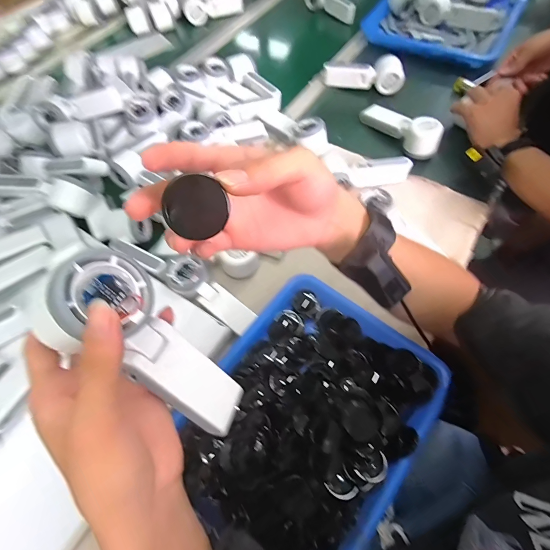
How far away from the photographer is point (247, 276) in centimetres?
50.2

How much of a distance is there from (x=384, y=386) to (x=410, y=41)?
782 mm

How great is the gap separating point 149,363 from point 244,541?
0.453 feet

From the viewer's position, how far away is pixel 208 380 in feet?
0.798

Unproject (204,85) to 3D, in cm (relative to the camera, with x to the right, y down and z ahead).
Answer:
(-16.1, -43.0, 70.7)

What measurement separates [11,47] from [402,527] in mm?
1302

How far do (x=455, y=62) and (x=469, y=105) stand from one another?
0.213 m

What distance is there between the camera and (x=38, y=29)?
2.820 feet

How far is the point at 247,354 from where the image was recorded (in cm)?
43.8

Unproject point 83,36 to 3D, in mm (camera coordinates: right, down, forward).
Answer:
(-555, -692, 903)

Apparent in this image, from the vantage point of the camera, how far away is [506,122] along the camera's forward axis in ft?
1.760

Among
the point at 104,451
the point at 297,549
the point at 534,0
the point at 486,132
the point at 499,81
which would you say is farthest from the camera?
the point at 534,0

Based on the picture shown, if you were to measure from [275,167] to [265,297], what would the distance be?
333 millimetres

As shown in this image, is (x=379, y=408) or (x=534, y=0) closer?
(x=379, y=408)

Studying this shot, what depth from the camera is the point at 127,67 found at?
720mm

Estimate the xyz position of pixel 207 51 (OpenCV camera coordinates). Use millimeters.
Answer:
(-220, -732, 1021)

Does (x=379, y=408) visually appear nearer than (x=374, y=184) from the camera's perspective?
Yes

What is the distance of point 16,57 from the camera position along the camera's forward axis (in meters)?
0.814

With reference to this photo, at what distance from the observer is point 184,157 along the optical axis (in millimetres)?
202

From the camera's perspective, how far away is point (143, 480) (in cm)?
18.3

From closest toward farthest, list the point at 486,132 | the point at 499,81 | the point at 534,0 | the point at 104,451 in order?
1. the point at 104,451
2. the point at 486,132
3. the point at 499,81
4. the point at 534,0

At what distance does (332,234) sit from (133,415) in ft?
0.649

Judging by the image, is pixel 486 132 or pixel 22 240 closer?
pixel 22 240
